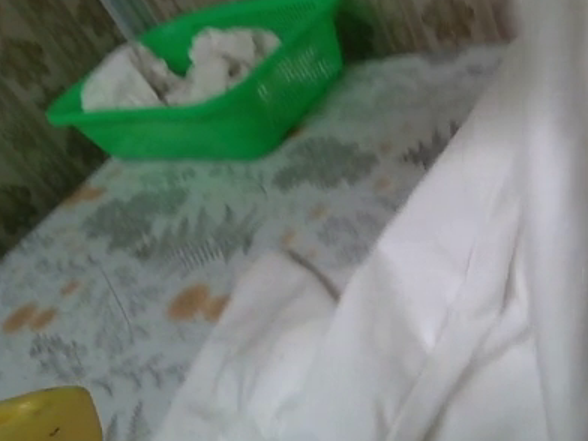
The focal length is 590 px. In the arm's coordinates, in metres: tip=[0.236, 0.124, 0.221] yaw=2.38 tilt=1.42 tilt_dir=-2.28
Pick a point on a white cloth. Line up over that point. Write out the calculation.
White cloth: at (486, 393)
Spot straight below the gripper: below the picture
Error right in the picture ≈ -0.007 m
Error up in the picture ≈ 0.102 m
Picture right, in the arm's axes = (cos(yaw), sin(yaw)) = (cos(2.38), sin(2.38)) = (-0.724, 0.690)
Picture up, in the arm's axes = (-sin(yaw), cos(yaw)) = (-0.690, -0.724)
Move = error right · picture right + error up · picture up = -0.007 · (-0.724, 0.690) + 0.102 · (-0.690, -0.724) = (-0.065, -0.079) m
Target = tip + move = (0.236, 0.124) + (-0.065, -0.079) = (0.171, 0.045) m
Distance to move = √((-0.065)² + (-0.079)²) = 0.102 m
Already lined up (within 0.02 m)? 0.102 ≥ 0.02, so no
